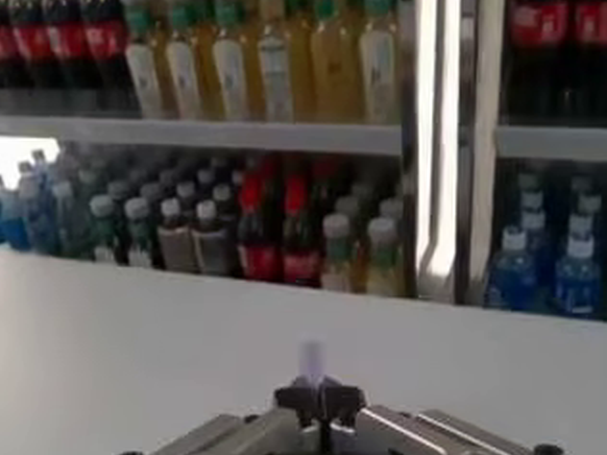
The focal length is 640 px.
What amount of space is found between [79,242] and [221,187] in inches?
11.90

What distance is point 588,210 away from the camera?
2.928 feet

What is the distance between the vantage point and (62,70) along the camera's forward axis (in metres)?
1.024

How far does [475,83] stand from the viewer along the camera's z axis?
2.392 ft

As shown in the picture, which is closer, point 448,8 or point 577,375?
point 577,375

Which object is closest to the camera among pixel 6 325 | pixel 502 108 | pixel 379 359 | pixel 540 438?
pixel 540 438

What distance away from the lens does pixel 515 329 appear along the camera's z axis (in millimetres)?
316

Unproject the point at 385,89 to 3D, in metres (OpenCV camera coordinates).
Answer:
(0.105, -0.177, 0.830)

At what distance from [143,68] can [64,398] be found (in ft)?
2.396

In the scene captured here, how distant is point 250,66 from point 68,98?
1.114 feet

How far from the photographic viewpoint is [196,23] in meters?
0.916

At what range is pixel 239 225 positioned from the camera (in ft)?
3.294

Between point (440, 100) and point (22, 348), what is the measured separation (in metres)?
0.513

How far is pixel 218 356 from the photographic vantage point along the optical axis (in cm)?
32.2

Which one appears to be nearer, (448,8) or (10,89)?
(448,8)

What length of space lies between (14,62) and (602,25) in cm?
87.3

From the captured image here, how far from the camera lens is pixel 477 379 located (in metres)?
0.288

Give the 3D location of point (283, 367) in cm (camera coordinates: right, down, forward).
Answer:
(-1.0, 6.9, 30.9)

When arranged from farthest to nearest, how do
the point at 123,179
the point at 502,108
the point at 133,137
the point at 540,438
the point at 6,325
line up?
the point at 123,179 > the point at 133,137 > the point at 502,108 > the point at 6,325 > the point at 540,438

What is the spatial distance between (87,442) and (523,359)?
8.00 inches

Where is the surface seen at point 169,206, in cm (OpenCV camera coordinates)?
(-21.8, -3.3, 104.2)

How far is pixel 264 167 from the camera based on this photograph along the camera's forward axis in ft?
3.446
